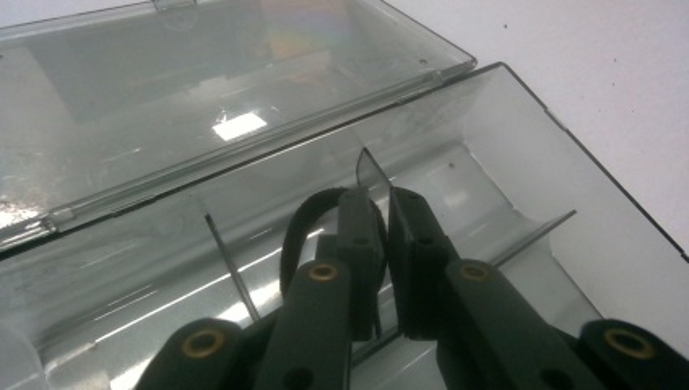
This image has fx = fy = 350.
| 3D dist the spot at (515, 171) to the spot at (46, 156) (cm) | 19.9 |
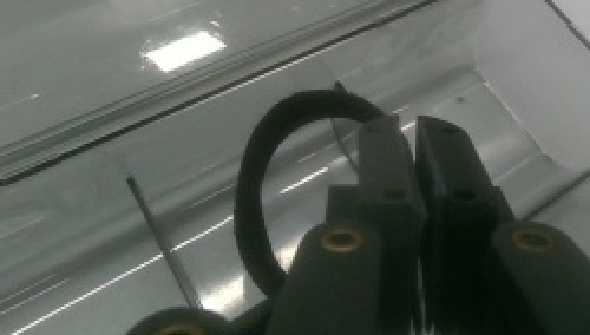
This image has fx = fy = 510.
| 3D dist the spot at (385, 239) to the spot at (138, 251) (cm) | 8.7 |
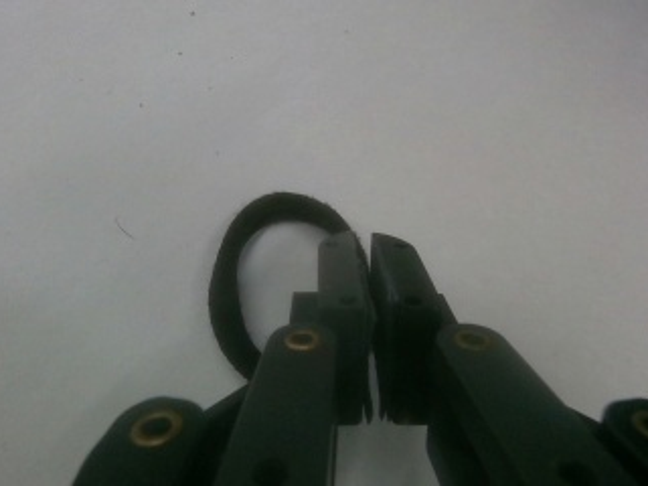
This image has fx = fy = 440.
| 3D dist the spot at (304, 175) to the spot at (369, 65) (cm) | 6.0 |
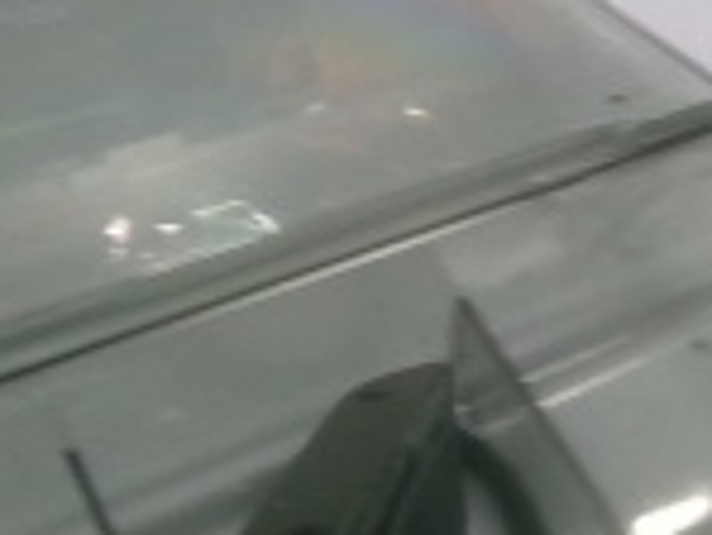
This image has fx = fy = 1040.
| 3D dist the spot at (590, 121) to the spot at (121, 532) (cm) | 12.6 |
